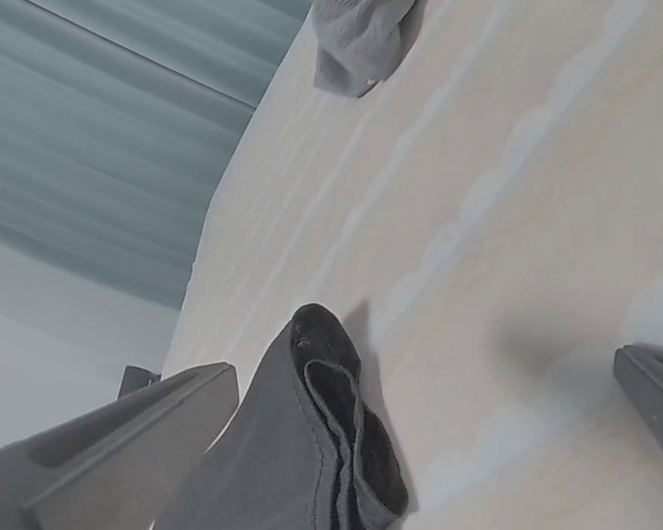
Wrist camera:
The spot at (478, 58) has a depth from the camera of 0.17 m.
Measured from the camera, the spot at (168, 238) sits behind the spot at (441, 172) by 2.10 m.
The estimated depth of the spot at (119, 315) from the camera is 2.56 m.
The distance between the lens and the spot at (85, 277) is 2.56 m.
